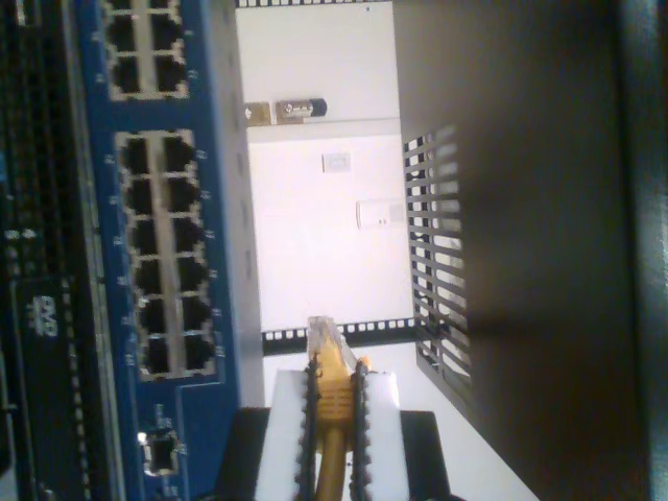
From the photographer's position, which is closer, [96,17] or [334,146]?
[96,17]

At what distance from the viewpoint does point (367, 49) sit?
273.4 centimetres

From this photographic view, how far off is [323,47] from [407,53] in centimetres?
219.6

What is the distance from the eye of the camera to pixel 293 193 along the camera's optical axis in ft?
8.726

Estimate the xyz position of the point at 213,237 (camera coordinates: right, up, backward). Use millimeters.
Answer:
(-46, 4, -227)

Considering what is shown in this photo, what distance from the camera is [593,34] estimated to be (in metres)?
0.260

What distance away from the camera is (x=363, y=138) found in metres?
2.721

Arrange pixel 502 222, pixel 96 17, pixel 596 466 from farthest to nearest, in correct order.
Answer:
pixel 502 222 → pixel 596 466 → pixel 96 17

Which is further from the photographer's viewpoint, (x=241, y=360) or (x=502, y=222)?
(x=502, y=222)

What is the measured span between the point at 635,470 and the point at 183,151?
21.2 centimetres

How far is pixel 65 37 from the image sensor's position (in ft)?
0.690

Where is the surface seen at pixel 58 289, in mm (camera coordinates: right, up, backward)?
(-93, -14, -211)

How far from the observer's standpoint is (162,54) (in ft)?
0.725

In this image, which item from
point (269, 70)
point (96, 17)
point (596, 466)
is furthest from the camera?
point (269, 70)

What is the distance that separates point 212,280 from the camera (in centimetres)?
22.7

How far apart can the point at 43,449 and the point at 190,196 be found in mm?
97

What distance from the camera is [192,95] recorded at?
223 millimetres

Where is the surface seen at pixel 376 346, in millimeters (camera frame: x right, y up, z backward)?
(53, -152, -988)

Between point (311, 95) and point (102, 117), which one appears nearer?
point (102, 117)

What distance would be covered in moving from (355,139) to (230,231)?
252.7 cm

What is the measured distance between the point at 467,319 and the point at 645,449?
220 millimetres

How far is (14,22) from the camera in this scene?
0.205 meters

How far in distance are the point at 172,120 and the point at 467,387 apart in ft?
1.106
